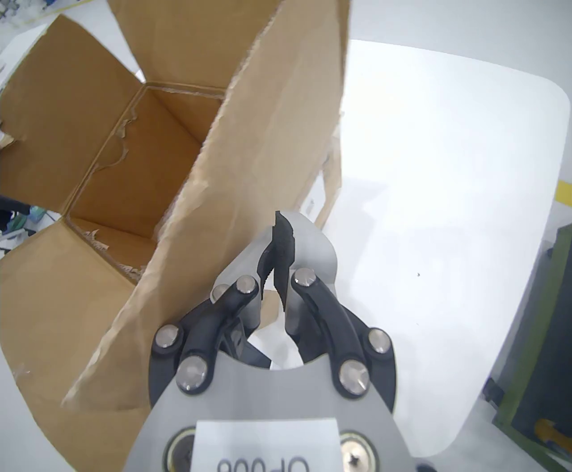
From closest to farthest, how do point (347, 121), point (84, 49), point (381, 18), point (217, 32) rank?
point (217, 32), point (84, 49), point (347, 121), point (381, 18)

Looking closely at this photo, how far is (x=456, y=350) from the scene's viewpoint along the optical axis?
0.247 metres

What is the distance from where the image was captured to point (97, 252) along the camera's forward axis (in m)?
0.244

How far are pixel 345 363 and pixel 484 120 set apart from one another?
0.440 metres

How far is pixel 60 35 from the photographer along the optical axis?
8.79 inches

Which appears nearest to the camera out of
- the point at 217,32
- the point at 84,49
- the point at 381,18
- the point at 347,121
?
the point at 217,32

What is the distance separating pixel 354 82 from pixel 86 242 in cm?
49.5

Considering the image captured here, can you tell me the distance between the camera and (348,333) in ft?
0.218

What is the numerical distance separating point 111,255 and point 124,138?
191 mm

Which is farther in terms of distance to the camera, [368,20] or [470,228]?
[368,20]

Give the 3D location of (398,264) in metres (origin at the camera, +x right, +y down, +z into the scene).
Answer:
(0.170, 0.049, 0.292)

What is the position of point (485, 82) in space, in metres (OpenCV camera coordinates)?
(0.347, -0.245, 0.312)

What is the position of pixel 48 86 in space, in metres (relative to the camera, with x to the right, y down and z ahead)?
(-0.274, -0.175, 0.235)

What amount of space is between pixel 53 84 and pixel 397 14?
1752 millimetres

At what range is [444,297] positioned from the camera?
0.872 feet

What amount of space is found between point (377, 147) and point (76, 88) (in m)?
0.433

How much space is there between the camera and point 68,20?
223mm

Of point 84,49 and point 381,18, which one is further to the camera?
point 381,18

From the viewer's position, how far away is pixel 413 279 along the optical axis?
28.2cm

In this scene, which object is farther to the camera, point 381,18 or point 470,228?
point 381,18

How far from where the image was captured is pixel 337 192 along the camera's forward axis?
1.083 feet

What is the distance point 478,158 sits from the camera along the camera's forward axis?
0.292m

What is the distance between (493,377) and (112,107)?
48.48 inches
